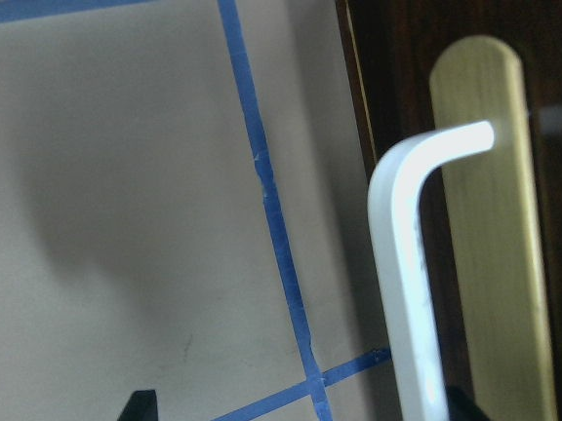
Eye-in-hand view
From the current fingertip position, the white bent bar is reached by moving three centimetres right, eight centimetres up and one centimetre back.
